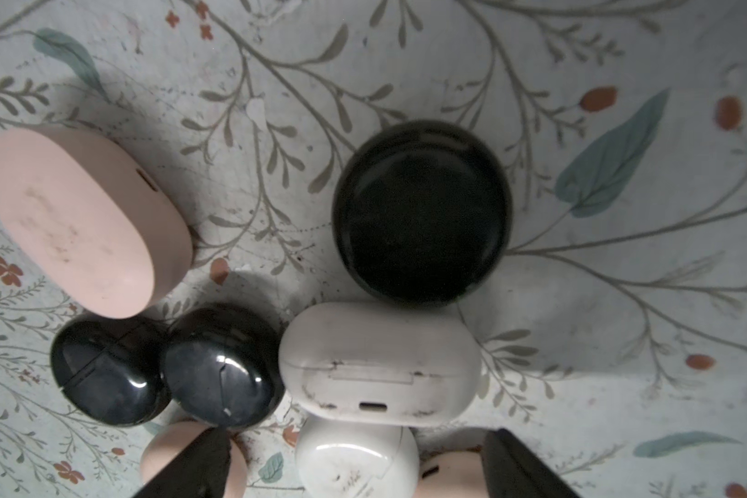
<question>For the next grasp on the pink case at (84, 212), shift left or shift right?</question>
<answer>left</answer>
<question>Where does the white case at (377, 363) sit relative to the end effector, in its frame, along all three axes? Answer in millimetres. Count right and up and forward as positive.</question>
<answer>(+5, +21, +11)</answer>
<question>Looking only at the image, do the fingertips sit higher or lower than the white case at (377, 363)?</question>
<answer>lower</answer>
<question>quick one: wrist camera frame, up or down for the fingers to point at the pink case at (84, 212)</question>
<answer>up</answer>
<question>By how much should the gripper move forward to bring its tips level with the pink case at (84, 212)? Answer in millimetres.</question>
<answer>23</answer>
